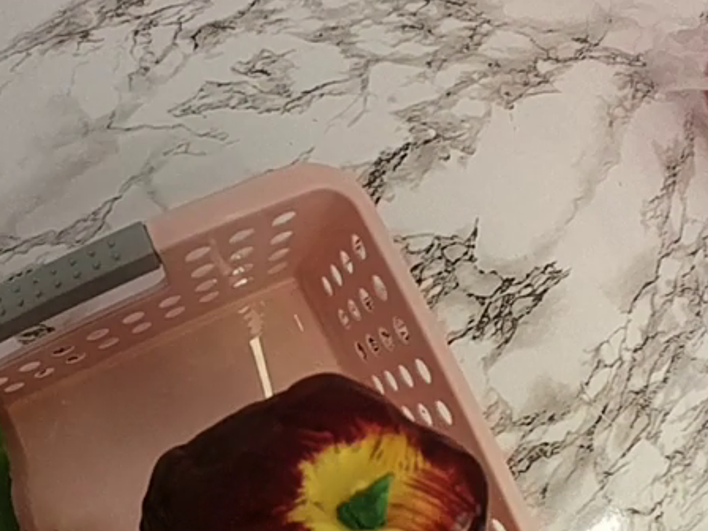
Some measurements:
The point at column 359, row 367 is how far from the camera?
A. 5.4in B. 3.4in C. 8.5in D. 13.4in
C.

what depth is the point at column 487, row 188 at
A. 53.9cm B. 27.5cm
B.

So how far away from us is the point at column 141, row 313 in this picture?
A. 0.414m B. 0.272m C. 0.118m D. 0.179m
D.

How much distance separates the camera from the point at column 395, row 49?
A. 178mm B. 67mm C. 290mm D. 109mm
C.

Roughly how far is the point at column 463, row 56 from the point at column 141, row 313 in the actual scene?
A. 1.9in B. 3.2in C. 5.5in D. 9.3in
D.

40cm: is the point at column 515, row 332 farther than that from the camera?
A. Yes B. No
B.

